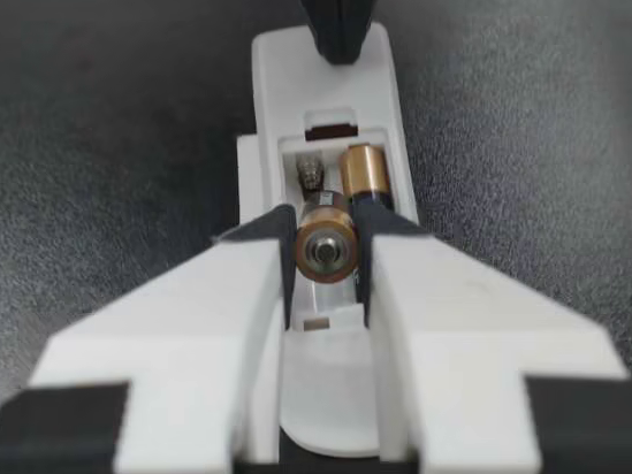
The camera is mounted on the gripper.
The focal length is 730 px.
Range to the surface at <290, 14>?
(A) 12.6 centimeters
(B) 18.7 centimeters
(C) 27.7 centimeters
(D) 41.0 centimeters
(C)
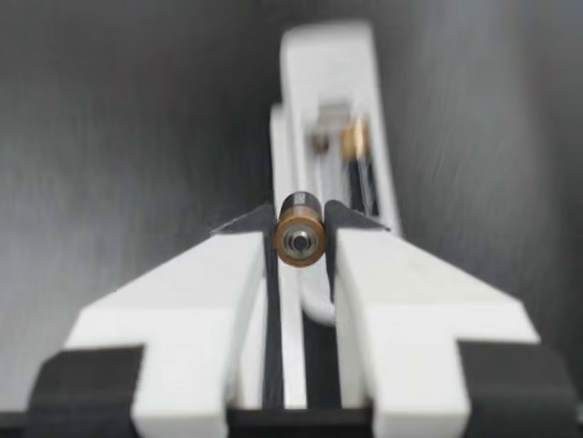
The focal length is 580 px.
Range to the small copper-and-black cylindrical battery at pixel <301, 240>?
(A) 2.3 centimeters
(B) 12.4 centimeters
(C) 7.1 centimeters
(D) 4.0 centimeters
(B)
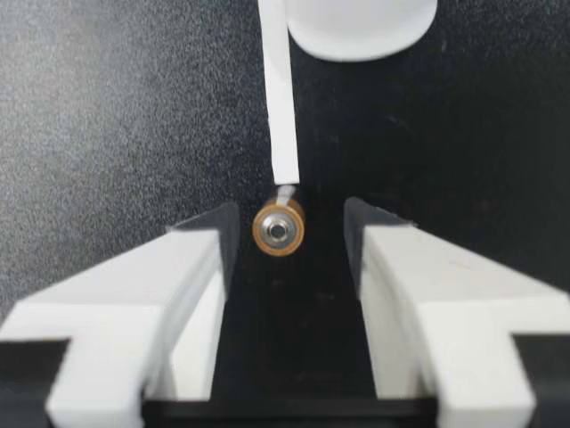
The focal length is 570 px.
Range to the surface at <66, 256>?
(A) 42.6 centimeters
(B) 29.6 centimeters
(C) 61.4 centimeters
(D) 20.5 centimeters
(D)
